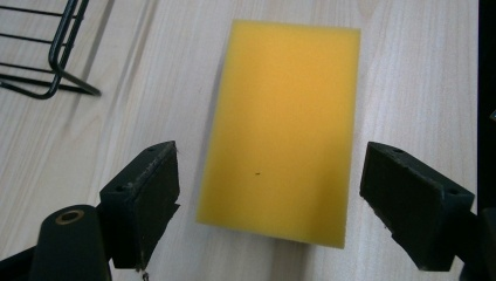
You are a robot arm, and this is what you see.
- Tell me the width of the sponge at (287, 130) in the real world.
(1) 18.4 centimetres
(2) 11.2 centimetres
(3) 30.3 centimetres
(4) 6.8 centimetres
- (4)
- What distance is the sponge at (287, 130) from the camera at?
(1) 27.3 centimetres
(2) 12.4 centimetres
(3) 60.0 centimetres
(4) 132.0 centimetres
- (2)
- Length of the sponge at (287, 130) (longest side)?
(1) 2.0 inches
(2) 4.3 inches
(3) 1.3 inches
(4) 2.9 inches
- (2)
